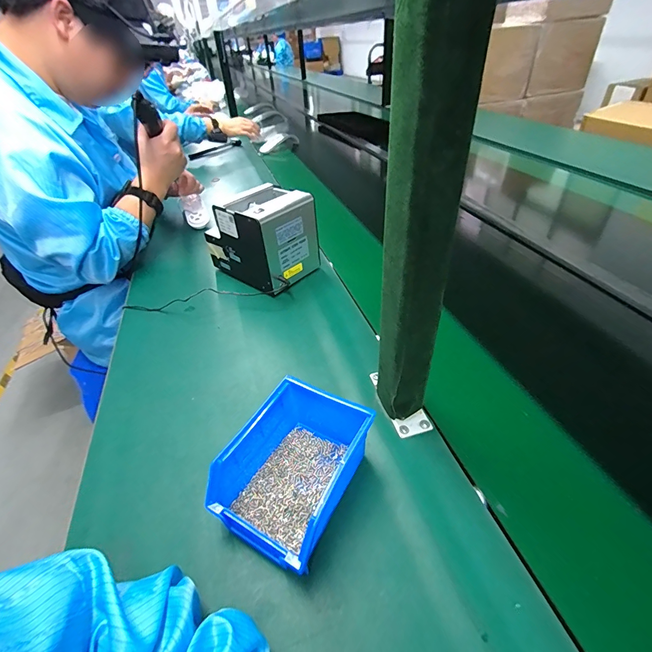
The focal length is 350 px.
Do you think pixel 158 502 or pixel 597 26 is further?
pixel 597 26

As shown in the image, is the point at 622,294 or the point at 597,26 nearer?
the point at 622,294

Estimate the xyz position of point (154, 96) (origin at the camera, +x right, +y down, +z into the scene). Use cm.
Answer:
(-94.3, -126.2, 192.6)

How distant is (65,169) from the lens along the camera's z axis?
0.610 meters

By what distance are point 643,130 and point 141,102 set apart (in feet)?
4.957

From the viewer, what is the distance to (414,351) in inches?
13.78

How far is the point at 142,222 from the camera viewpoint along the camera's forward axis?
2.182ft

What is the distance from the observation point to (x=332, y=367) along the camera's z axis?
48.5 centimetres

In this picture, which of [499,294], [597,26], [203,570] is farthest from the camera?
[597,26]

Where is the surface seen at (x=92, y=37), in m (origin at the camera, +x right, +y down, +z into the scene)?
(-0.405, -0.501, 0.607)

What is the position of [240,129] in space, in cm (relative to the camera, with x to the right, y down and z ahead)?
(-33.1, -75.9, 135.2)

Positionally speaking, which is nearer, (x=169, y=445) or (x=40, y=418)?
(x=169, y=445)

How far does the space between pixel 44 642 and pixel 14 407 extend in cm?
156.0

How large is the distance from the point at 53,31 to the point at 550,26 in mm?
2403

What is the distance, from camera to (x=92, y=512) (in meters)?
0.351

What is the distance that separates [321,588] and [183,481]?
0.176m

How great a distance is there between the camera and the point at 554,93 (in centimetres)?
208.7

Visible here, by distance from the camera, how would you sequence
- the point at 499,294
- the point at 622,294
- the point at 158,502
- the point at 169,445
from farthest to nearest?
the point at 499,294 → the point at 622,294 → the point at 169,445 → the point at 158,502

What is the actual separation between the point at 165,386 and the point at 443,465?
1.193ft

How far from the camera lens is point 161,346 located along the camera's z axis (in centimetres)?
53.3

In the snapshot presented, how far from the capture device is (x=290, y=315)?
582 millimetres

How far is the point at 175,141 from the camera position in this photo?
0.697 metres

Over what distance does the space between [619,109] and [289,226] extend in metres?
1.499
